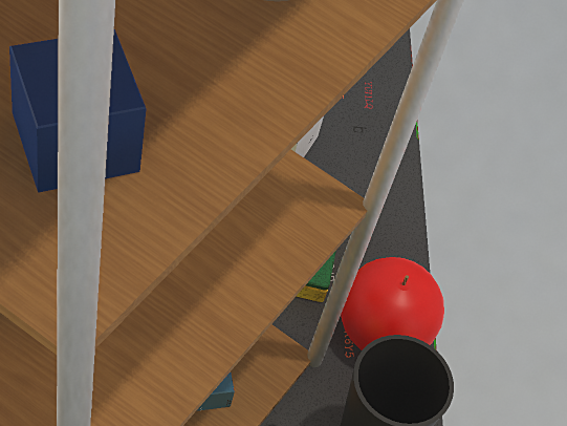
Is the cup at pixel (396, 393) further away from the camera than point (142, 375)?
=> yes
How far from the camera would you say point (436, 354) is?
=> about 77.0 cm
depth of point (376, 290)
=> about 84.2 cm
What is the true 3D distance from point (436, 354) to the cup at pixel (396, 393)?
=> about 6.4 cm
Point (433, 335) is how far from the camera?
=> about 85.4 cm
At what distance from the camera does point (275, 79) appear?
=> about 49.6 cm
